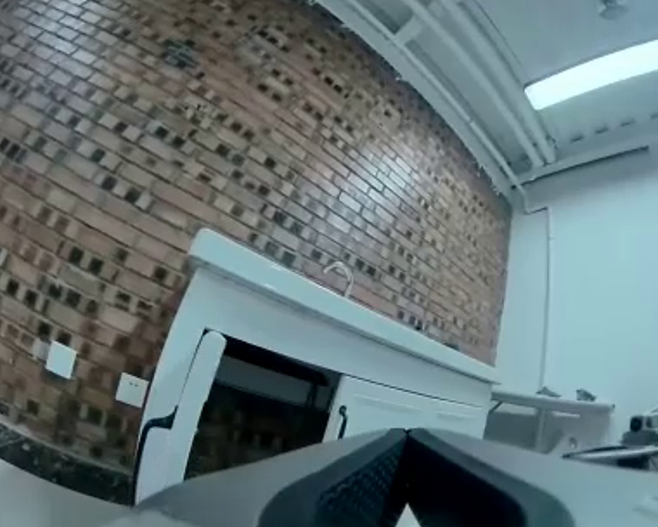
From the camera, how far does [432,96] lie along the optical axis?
1558mm

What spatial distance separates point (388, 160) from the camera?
1.310 m

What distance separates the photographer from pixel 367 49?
1.387 m

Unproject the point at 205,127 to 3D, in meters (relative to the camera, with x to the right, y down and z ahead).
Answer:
(-0.472, -0.501, 0.930)

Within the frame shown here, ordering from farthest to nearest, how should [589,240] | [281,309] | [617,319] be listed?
[589,240], [617,319], [281,309]

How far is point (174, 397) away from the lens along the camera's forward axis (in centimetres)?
38.5

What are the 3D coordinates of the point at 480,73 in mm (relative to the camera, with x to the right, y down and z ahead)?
(906, -1292, 1347)

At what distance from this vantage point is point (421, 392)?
0.613 metres

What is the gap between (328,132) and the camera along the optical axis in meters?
1.168

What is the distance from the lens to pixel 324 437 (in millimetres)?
479

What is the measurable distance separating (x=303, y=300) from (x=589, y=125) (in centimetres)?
250.2

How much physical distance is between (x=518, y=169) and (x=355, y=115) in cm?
166.9

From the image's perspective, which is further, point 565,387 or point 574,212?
point 574,212

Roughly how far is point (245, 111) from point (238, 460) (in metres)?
1.276

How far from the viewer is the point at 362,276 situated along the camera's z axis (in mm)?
1128

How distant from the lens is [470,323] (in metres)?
1.428

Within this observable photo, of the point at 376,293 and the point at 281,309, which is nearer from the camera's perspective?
the point at 281,309

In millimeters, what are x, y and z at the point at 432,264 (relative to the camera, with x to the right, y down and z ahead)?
(553, -2, 1340)

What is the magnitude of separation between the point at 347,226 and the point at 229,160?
0.529 m

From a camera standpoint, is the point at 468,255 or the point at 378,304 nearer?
the point at 378,304

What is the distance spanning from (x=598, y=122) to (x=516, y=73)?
788 millimetres

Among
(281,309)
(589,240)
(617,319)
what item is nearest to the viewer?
(281,309)

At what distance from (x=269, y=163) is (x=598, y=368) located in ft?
6.429
